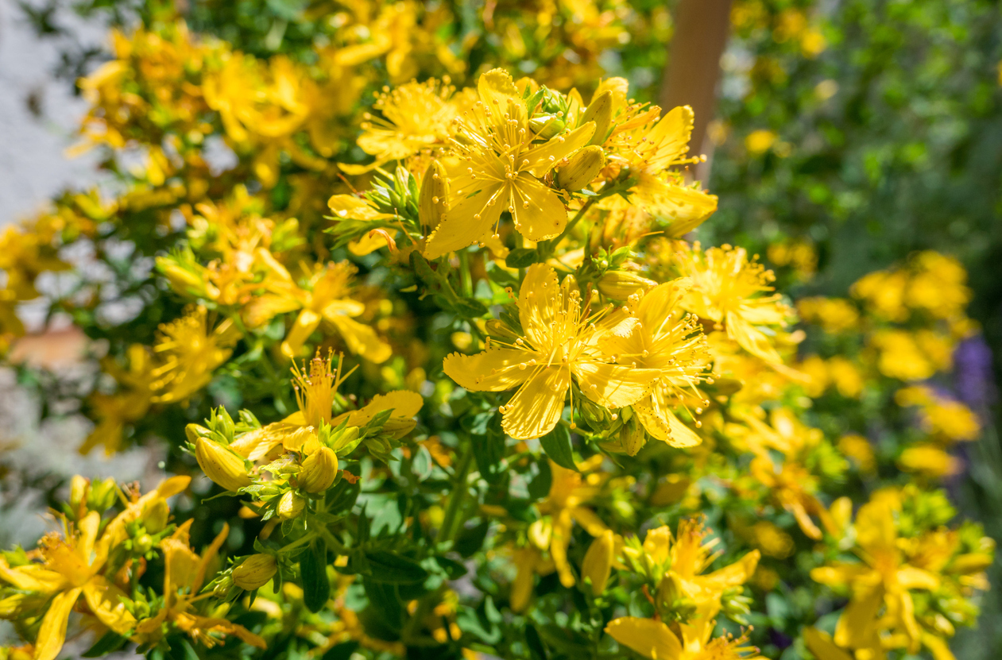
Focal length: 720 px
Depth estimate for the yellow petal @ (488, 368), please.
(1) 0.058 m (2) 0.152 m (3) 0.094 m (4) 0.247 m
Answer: (3) 0.094 m
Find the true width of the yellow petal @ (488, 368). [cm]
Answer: 0.5 cm
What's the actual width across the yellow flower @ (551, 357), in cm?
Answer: 2.5 cm
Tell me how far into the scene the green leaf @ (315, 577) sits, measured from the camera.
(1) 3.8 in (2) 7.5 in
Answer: (1) 3.8 in
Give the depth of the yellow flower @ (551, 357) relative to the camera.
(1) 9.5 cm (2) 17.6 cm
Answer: (1) 9.5 cm
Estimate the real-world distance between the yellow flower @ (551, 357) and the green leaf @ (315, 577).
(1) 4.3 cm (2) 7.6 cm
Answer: (1) 4.3 cm
